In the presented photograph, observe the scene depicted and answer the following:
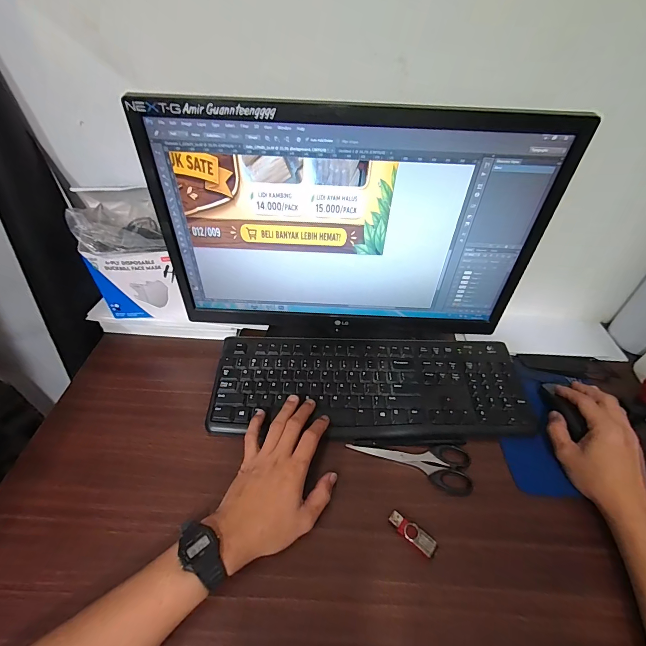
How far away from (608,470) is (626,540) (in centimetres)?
6.9

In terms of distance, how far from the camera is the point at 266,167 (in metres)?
0.340

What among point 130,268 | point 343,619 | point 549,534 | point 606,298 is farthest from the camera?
point 606,298

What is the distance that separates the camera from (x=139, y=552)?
1.155ft

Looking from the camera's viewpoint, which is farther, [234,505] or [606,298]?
[606,298]

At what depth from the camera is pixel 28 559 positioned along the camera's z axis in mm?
342

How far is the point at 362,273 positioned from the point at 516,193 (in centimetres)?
20.0

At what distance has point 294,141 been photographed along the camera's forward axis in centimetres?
32.3

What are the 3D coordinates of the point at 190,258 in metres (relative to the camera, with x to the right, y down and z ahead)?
(-0.167, -0.082, 0.417)

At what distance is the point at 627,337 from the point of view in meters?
0.572

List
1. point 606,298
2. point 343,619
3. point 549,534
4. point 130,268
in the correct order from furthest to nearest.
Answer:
1. point 606,298
2. point 130,268
3. point 549,534
4. point 343,619

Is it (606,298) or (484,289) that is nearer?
(484,289)

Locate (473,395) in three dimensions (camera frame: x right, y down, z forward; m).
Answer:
(0.214, 0.103, 0.469)

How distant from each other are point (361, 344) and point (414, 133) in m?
0.295

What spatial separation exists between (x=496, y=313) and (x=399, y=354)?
14.7 cm

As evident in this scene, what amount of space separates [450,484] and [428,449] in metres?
0.046

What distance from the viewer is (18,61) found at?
1.244ft

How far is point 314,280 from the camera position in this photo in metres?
0.475

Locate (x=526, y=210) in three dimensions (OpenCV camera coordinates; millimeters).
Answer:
(225, -123, 363)

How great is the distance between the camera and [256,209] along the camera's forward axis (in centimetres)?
36.9

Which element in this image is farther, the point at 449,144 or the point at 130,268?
the point at 130,268

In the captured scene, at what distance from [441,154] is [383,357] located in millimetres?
283

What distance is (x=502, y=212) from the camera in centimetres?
36.5
